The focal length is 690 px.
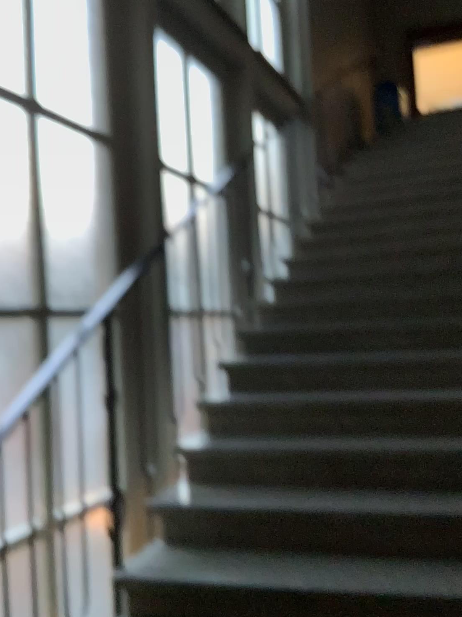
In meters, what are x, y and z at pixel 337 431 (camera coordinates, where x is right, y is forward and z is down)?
(0.47, 3.05, 0.54)

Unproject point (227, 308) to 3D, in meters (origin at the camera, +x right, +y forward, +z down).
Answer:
(-0.02, 4.06, 0.00)

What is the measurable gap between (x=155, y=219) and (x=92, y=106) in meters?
0.71

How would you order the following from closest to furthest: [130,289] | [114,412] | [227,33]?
[130,289]
[114,412]
[227,33]

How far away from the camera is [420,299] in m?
3.89

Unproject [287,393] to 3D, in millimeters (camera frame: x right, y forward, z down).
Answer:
(272, 3327, 407)

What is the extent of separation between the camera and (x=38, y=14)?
2.98 m

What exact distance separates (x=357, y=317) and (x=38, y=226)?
6.00 feet

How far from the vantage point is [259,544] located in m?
2.55

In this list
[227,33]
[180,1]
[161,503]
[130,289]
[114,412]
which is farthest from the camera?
[227,33]

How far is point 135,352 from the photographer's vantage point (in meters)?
3.47

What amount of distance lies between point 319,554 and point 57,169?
1.96 m

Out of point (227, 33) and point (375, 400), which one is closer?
point (375, 400)

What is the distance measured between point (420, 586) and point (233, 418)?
1293mm

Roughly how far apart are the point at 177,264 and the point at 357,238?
132 centimetres

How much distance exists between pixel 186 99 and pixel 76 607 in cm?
318

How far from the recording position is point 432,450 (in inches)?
112

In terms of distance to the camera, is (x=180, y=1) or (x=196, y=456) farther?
(x=180, y=1)

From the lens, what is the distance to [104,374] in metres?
3.39

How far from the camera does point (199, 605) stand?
231cm

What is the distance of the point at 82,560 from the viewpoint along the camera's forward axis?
7.74 feet

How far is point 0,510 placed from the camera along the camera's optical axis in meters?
2.02

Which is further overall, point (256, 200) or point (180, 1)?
point (256, 200)
